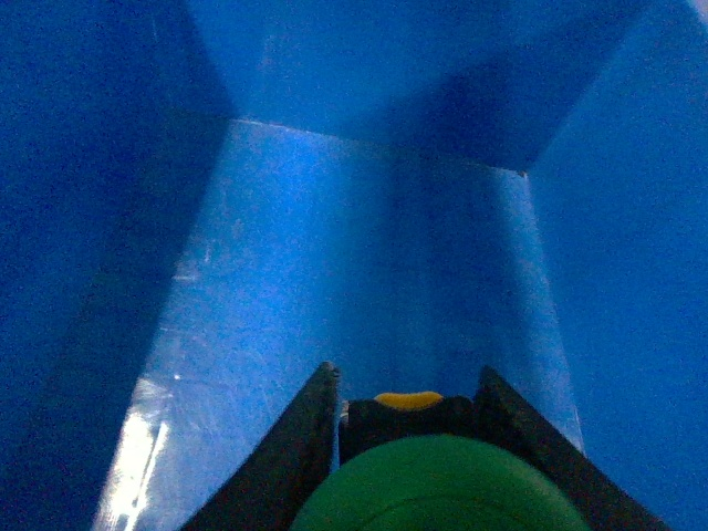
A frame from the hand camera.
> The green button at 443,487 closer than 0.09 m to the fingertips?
Yes
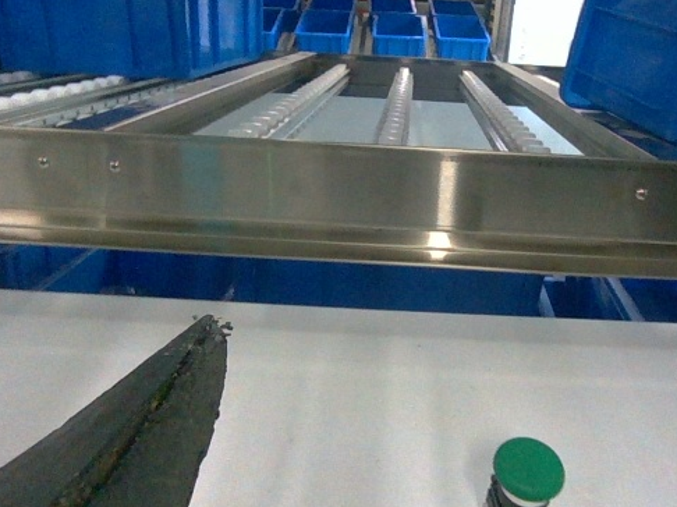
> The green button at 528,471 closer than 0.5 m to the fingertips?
Yes
